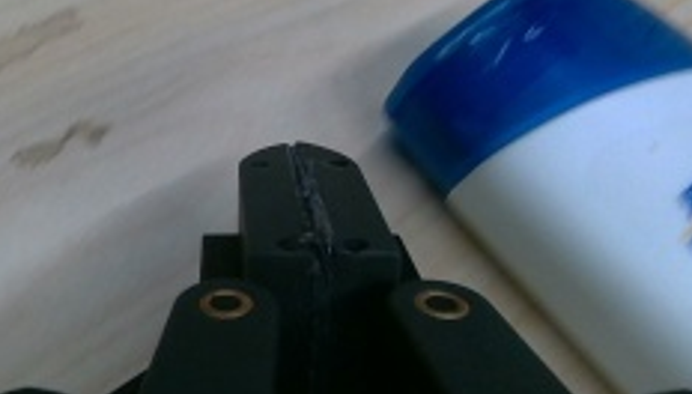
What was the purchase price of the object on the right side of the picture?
The price of that object cannot be determined from the photo.
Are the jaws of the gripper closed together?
Yes, they are closed.
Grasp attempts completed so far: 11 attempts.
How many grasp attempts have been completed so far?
A total of 11 grasp attempts have been completed so far.
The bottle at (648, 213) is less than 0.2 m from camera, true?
Yes.
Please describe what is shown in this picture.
The picture shows a black gripper above a pale, wood-like surface, with a white object that has a glossy blue end lying to the right.
